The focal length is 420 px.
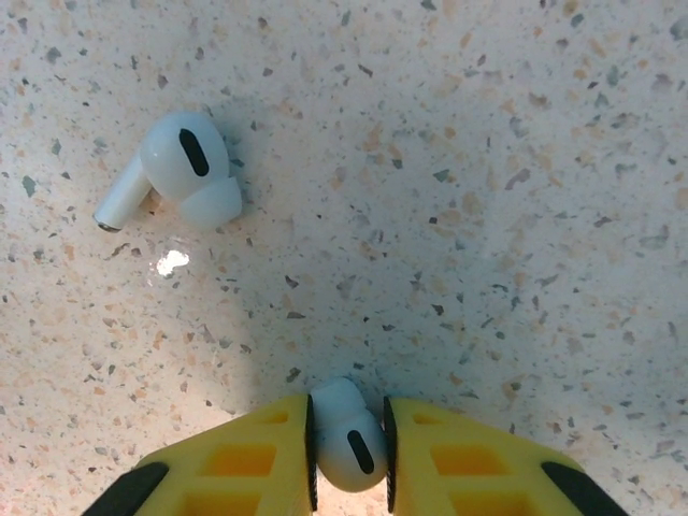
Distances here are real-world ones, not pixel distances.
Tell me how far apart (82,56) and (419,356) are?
3.66 inches

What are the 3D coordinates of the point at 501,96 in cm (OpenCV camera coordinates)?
(2.8, -3.0, 7.5)

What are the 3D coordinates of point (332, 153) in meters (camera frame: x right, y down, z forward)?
(-0.002, -0.021, 0.082)

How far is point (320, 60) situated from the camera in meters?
0.08

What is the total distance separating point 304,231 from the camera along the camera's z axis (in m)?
0.09

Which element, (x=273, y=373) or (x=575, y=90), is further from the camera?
(x=273, y=373)

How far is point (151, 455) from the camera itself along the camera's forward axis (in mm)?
65

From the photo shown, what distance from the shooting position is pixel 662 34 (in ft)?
0.23

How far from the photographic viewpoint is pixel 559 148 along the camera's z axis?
75mm

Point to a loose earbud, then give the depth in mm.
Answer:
(176, 172), 74 mm

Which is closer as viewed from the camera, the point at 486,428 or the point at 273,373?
the point at 486,428

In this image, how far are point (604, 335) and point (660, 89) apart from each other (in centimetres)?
4.5

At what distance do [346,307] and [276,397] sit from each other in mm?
28

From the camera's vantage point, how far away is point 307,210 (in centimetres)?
8.5

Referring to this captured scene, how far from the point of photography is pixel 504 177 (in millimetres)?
78

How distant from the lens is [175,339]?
97 mm

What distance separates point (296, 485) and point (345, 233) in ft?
0.15
